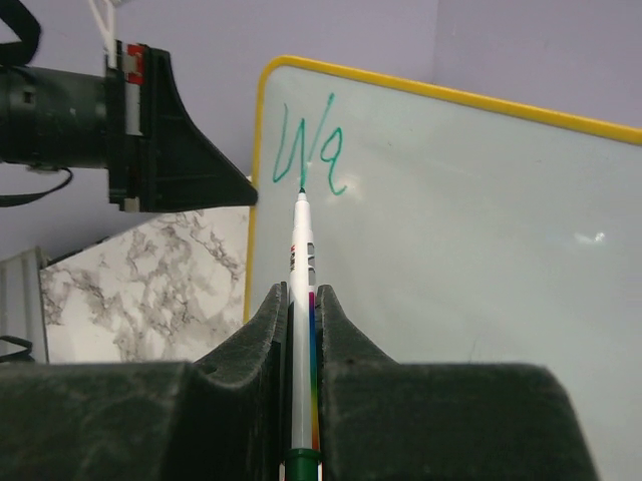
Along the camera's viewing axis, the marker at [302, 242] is sixteen centimetres out.
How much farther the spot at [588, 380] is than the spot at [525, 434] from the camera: seventeen centimetres.
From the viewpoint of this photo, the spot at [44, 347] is forty-five centimetres away.
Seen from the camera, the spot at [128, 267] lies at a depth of fifty-two centimetres.
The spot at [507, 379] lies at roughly three centimetres from the camera.
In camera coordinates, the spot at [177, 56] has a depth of fifty-one centimetres.
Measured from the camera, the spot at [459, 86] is seventy-three centimetres away.
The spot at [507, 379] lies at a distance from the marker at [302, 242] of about thirteen centimetres.
